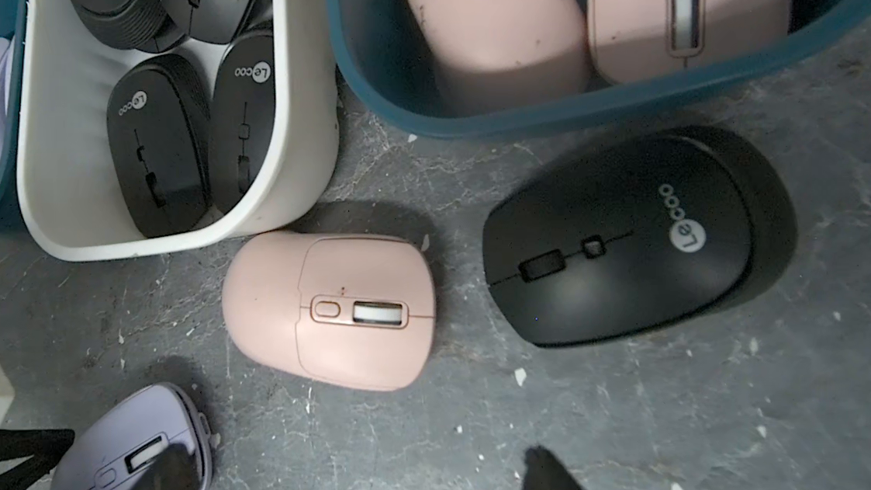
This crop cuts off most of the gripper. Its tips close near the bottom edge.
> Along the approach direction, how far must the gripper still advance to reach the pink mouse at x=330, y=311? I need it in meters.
Close to 0.101 meters.
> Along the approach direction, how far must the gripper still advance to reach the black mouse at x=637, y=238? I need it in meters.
Close to 0.079 meters.
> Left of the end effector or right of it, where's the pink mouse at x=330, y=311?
Looks like left.
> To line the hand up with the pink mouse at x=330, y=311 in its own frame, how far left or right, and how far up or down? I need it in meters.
The gripper should go 0.014 meters left and 0.051 meters down.
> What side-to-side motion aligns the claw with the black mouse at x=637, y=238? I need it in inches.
Looks like 3.4 inches right.
